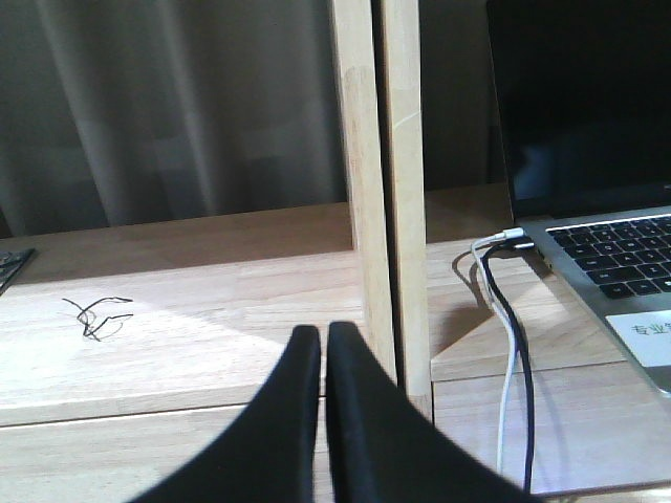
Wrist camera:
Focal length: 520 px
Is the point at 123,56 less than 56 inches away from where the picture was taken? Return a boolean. true
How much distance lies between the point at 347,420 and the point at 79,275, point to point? 20.4 inches
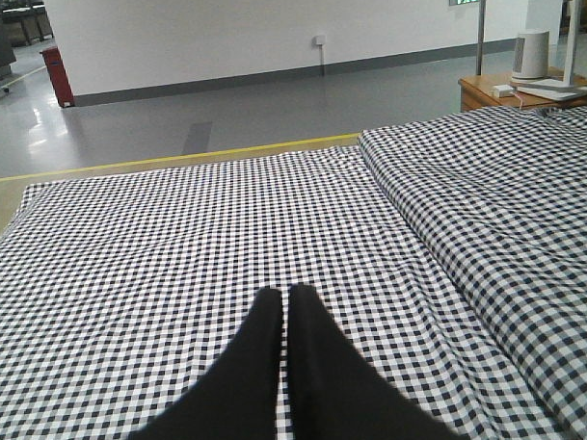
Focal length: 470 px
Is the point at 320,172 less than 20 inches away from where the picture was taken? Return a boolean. false
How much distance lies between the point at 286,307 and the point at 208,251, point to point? 36.8 inches
